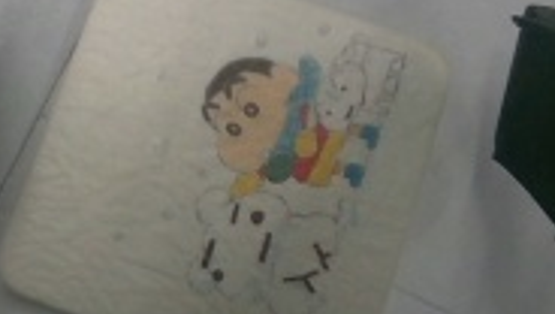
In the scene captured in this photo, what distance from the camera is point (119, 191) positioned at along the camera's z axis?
0.321 ft

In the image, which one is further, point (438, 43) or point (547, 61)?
point (438, 43)

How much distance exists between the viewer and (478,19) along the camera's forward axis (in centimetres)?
11.6

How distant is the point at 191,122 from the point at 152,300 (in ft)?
0.090

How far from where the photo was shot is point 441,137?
0.371ft

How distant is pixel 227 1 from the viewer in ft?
0.335

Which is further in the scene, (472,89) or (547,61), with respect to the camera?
(472,89)

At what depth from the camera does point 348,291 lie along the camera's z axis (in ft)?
0.340

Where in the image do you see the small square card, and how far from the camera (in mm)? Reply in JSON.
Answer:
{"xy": [227, 191], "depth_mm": 101}

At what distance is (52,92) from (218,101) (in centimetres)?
2.7

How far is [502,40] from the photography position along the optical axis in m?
0.116

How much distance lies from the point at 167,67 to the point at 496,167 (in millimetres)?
57

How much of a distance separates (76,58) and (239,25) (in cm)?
2.6

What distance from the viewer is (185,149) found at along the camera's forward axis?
100mm

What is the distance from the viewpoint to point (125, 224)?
0.098 m

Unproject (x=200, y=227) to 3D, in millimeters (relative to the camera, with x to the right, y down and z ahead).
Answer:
(-12, 11, 100)

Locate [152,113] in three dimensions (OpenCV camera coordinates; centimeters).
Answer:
(-1.9, -0.7, 9.9)
